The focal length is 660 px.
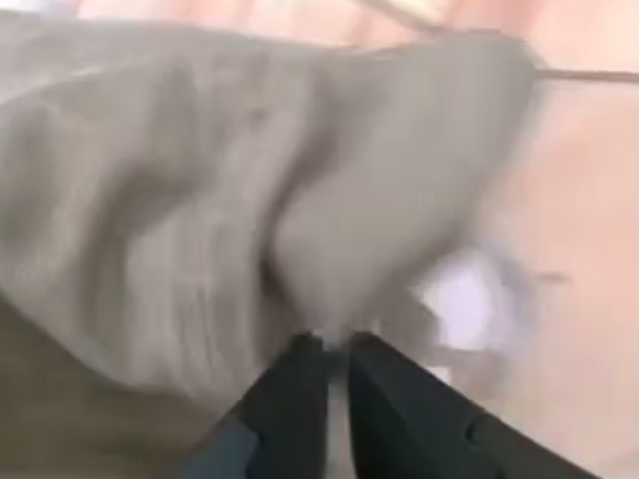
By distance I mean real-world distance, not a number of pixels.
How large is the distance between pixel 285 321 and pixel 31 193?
0.198 ft

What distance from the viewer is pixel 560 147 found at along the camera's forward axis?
21.6 cm

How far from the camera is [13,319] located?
0.466ft

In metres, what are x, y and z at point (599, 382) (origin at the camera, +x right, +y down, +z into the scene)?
(0.086, 0.044, 0.206)

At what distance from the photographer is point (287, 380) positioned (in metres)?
0.085

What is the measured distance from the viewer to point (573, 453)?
20.3 centimetres

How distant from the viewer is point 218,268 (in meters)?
0.132

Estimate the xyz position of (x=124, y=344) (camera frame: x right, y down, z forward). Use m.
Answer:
(-0.041, 0.022, 0.135)

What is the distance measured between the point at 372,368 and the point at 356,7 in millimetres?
165

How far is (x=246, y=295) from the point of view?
0.430ft

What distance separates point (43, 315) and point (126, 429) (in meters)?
0.033

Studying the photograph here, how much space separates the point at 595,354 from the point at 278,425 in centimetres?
16.3

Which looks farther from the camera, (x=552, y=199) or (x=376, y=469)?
(x=552, y=199)

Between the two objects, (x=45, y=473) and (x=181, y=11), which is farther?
(x=181, y=11)

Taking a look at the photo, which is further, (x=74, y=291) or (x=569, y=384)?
(x=569, y=384)

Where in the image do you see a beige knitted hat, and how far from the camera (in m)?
(134, 226), 0.138 m

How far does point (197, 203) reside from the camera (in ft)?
0.453

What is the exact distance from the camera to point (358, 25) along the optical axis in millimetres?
223
